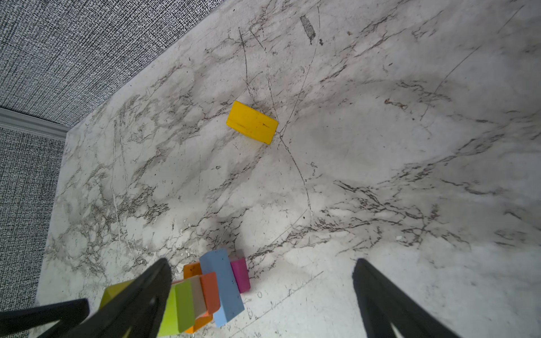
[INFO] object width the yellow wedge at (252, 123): 3 centimeters
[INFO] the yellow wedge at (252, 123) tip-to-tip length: 6 centimeters
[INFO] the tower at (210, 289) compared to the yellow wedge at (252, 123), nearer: The tower
